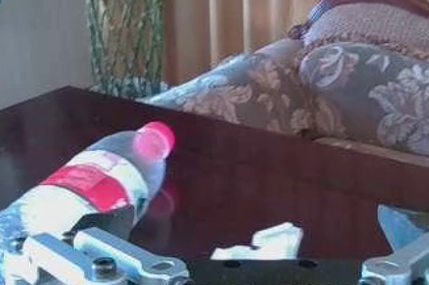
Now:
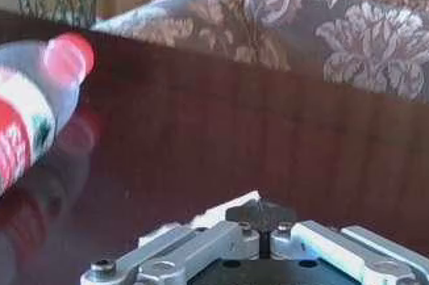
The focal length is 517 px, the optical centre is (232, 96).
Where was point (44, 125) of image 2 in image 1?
[141, 197]
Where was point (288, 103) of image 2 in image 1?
[333, 174]
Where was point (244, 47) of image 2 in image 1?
[300, 110]
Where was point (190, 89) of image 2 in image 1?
[250, 163]
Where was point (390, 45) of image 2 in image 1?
out of view
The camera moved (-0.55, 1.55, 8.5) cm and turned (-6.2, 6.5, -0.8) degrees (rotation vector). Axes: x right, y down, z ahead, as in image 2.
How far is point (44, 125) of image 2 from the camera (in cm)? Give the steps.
In image 1: (141, 197)
Lens distortion: small
With the camera's turn undone = (141, 197) rotated by (6.2, -6.5, 0.8) degrees = (80, 140)
Parallax in x = 80 - 44 = 36 px
Pixels from centre = 80 - 232 = -152 px
Depth = (focal length · move right - pixels from centre · move ahead) / parallax = (517 · (-0.55) - (-152) · 8.5) / 36 = (-284.35 - (-1292)) / 36 = 1007.65 / 36 = 28.0 cm
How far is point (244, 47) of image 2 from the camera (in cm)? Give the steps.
In image 1: (300, 110)
Lens distortion: small
With the camera's turn undone = (300, 110) rotated by (6.2, -6.5, 0.8) degrees = (241, 55)
Parallax in y = 55 - 47 = 8 px, too small to triangulate
Estimated depth ≈ 140.8 cm
